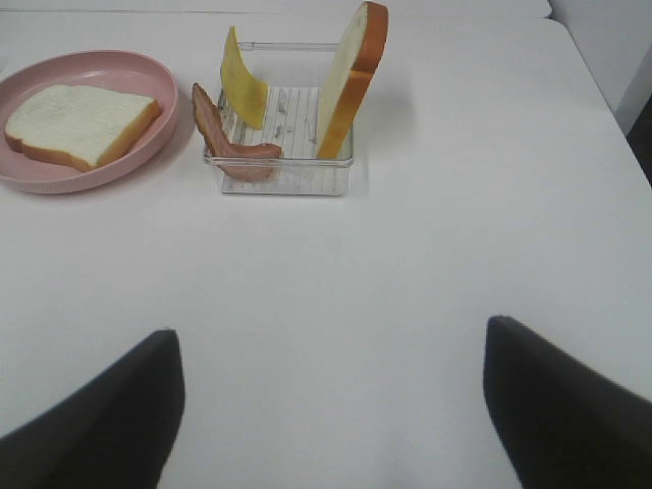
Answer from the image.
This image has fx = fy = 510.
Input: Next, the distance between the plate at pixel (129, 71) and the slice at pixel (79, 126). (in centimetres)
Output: Roughly 11.2 cm in a straight line.
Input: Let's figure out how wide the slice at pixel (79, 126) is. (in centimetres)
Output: 13.0 cm or so.
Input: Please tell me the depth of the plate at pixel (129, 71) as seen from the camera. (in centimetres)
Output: About 58.1 cm.
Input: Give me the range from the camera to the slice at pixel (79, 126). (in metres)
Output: About 0.502 m.
